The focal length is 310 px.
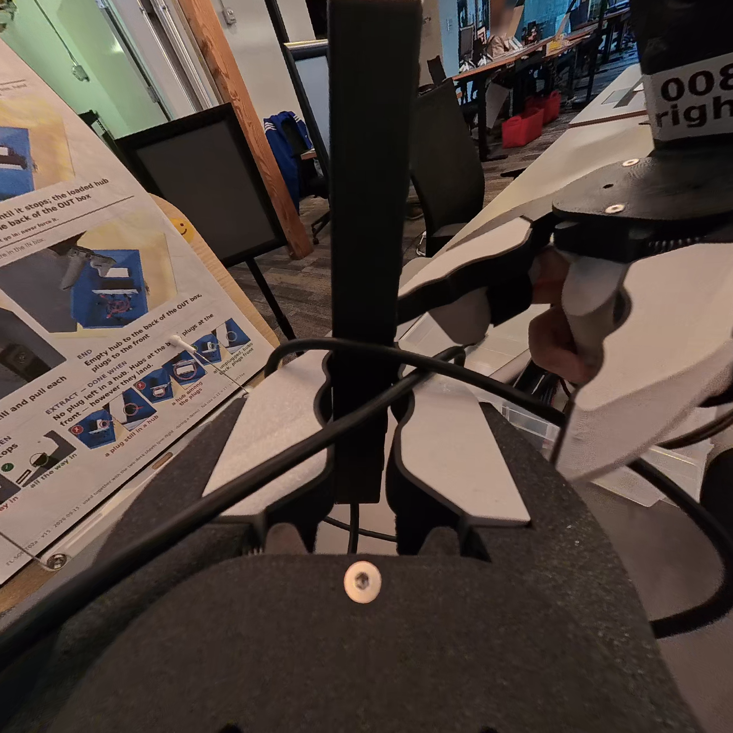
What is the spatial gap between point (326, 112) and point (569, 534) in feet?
3.059

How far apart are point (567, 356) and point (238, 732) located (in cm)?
18.5

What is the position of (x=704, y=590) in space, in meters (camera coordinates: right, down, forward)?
(0.260, 0.173, 0.237)

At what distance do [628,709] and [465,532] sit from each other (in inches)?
1.13

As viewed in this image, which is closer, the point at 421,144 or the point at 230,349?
the point at 230,349

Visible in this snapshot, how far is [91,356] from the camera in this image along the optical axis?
0.269 meters

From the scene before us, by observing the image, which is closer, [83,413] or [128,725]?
[128,725]

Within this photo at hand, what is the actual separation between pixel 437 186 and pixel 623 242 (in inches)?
49.52

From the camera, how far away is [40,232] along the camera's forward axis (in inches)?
9.90

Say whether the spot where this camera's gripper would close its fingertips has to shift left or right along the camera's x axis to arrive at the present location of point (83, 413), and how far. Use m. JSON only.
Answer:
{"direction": "left", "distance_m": 0.244}

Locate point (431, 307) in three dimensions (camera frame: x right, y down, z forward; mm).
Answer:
(34, -31, 162)

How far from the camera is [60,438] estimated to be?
25.7cm

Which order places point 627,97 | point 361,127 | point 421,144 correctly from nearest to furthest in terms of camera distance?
1. point 361,127
2. point 421,144
3. point 627,97

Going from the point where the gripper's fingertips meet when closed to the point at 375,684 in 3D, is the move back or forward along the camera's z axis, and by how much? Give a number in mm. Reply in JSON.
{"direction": "back", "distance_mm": 104}

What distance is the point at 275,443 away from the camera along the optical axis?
79 mm

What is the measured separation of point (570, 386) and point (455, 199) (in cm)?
114.0

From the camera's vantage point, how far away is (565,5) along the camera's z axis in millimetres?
4270

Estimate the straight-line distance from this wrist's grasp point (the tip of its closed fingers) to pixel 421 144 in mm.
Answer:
1286

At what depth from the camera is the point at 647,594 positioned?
0.799 ft

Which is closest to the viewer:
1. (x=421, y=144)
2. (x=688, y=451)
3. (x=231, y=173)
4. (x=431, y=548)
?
(x=431, y=548)

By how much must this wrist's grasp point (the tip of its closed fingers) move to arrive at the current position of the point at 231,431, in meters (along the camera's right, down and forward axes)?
(-0.035, 0.026, -0.063)

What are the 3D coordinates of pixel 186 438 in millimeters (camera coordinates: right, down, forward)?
(-181, 73, 308)

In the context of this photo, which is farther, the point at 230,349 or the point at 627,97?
the point at 627,97

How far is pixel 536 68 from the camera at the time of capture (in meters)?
3.769

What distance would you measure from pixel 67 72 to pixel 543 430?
211.84 inches

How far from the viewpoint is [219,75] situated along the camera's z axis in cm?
216.1

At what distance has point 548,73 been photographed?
3.872 metres
